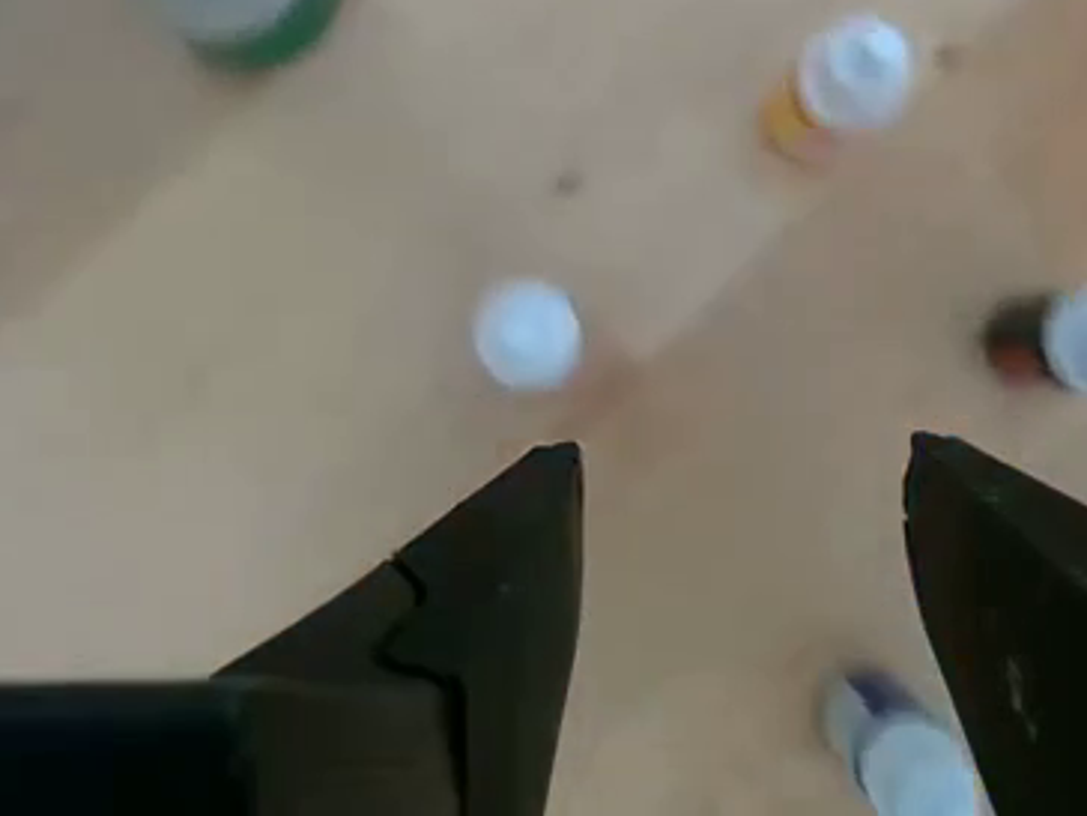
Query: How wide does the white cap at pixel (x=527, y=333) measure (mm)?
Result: 21 millimeters
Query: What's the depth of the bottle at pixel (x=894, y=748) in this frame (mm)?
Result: 170 millimeters
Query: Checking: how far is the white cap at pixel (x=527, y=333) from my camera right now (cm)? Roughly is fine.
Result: 18 centimeters
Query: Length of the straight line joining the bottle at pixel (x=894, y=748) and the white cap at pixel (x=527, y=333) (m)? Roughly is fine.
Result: 0.10 meters
